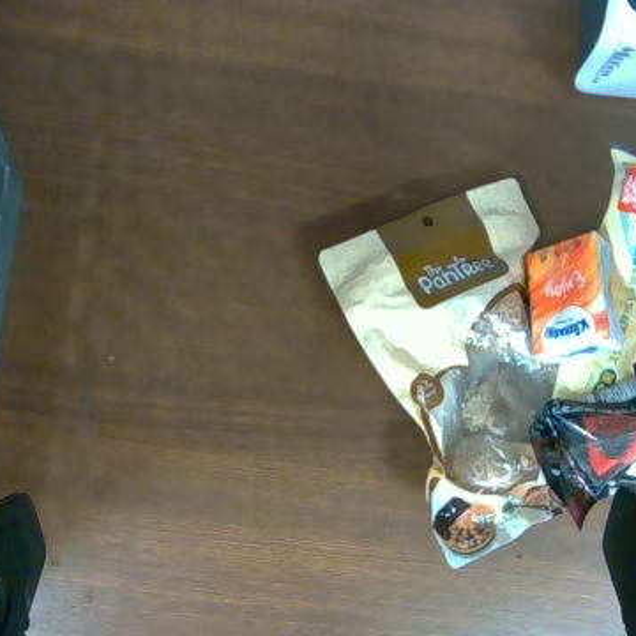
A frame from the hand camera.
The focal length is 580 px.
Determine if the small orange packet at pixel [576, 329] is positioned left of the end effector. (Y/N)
N.

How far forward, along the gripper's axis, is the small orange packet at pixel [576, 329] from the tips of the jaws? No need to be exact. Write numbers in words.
Twenty-four centimetres.

